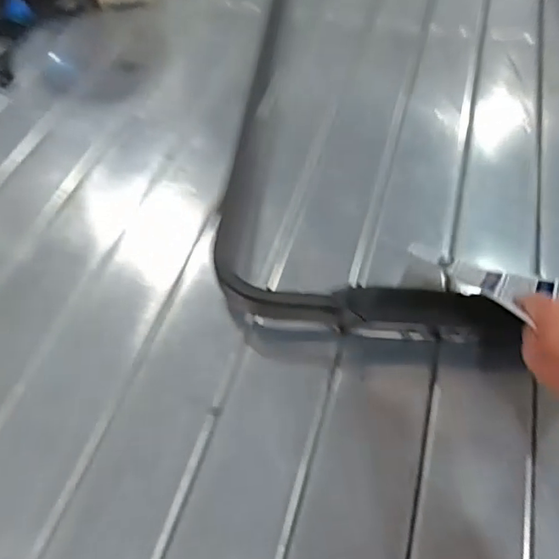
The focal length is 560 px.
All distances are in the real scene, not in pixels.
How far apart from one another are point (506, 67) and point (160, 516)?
32.30 inches

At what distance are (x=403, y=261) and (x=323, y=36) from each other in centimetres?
54.6

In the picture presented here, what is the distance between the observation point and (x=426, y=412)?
546 millimetres

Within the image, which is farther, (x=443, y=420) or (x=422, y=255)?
(x=422, y=255)

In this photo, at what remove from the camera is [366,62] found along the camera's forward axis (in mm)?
949

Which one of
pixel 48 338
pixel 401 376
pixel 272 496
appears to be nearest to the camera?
pixel 272 496

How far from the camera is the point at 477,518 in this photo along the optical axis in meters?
0.491

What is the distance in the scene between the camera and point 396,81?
897 mm

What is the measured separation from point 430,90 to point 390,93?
0.066 metres

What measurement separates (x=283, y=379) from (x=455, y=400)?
0.173m

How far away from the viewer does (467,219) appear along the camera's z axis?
27.24 inches

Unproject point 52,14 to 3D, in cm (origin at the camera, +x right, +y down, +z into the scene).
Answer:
(-43.9, -52.0, 110.3)

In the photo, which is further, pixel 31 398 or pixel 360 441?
pixel 31 398

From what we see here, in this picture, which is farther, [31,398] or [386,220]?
[386,220]

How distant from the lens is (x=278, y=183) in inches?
29.16

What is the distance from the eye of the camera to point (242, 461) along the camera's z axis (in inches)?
20.81

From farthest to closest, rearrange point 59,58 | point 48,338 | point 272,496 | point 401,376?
point 59,58, point 48,338, point 401,376, point 272,496

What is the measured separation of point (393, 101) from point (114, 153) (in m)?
0.435

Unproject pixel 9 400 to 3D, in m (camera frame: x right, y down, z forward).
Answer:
(-0.270, 0.120, 0.606)

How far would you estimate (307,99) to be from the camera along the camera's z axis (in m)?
0.852

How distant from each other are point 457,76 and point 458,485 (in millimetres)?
659

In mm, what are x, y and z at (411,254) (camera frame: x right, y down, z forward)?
(162, -32, 667)

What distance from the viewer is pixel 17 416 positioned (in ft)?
1.942
